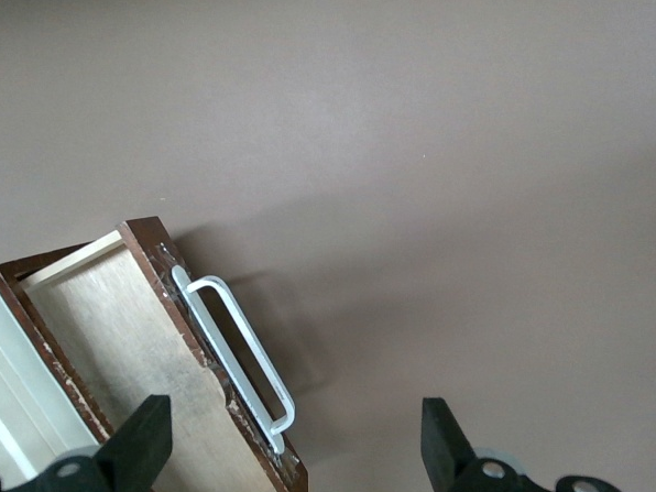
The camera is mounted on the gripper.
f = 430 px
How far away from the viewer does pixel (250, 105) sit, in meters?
0.521
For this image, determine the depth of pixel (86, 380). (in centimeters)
41.1
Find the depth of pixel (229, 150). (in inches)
20.9
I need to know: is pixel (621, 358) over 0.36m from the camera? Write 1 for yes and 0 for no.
1
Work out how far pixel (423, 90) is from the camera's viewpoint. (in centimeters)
52.4
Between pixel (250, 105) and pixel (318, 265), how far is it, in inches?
8.6
